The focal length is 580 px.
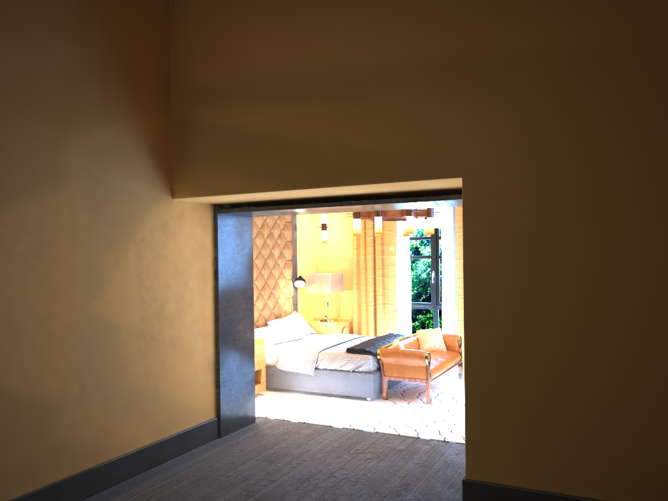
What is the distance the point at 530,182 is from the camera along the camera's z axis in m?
3.64

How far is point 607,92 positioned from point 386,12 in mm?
1584

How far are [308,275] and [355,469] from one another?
4735 mm

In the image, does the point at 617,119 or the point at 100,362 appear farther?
the point at 100,362

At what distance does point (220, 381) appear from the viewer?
5.44 metres

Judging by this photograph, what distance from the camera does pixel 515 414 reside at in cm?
370

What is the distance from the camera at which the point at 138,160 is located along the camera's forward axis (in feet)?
15.1

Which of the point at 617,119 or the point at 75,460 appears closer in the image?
the point at 617,119

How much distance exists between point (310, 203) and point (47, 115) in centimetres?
209

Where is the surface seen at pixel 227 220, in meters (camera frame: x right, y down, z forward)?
(-1.02, -0.41, 5.56)

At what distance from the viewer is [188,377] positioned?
509 centimetres

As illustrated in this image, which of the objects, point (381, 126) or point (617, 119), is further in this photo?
point (381, 126)

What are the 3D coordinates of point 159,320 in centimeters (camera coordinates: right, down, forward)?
(-144, 48, 478)

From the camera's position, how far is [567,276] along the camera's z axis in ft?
11.7

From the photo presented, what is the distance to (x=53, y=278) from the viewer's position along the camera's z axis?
3.89m

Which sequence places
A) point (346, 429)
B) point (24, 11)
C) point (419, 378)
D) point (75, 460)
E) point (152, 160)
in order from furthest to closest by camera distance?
point (419, 378) > point (346, 429) > point (152, 160) > point (75, 460) > point (24, 11)

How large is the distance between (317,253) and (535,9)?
256 inches

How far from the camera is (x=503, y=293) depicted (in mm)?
3726

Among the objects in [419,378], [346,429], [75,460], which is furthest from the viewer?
[419,378]

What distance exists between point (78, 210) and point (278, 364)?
3.62 m

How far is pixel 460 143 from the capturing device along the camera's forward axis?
3.84m

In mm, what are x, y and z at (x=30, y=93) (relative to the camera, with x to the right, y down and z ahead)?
(-1967, -1098, 3755)

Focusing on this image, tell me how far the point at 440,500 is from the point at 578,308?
1618 millimetres
